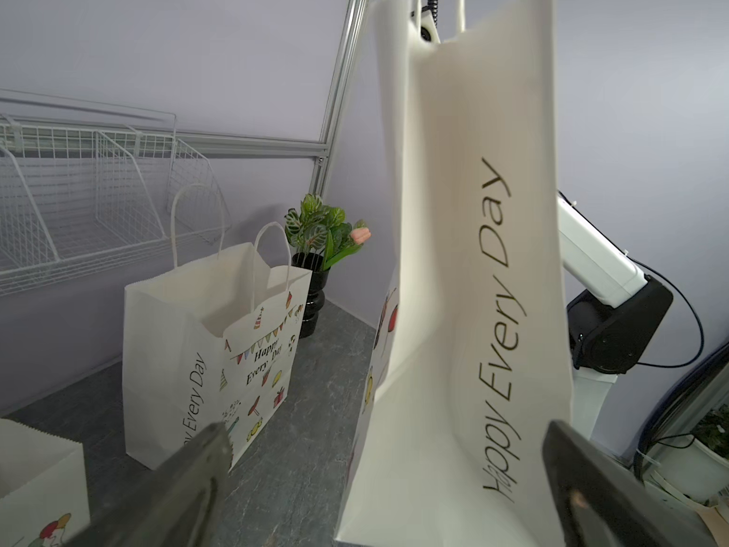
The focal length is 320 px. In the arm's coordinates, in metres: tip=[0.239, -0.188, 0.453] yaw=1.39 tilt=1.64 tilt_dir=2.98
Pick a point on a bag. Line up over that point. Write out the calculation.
Bag: pixel (3, 474)
Where the gripper would land: below the image
Offset right in the image ≈ -0.217 m
Offset up in the image ≈ 0.080 m
Image right, in the arm's axes = (cos(yaw), sin(yaw)) = (cos(1.39), sin(1.39)) = (0.180, 0.984)
Image up, in the arm's axes = (-sin(yaw), cos(yaw)) = (-0.984, 0.180)
Move = offset right · image right + offset up · image up = -0.217 · (0.180, 0.984) + 0.080 · (-0.984, 0.180) = (-0.118, -0.199) m
Target = tip + move = (0.239, -0.188) + (-0.118, -0.199) = (0.121, -0.387) m
Distance to move = √((-0.118)² + (-0.199)²) = 0.231 m
Lined up before the move (within 0.02 m)? 0.231 ≥ 0.02, so no
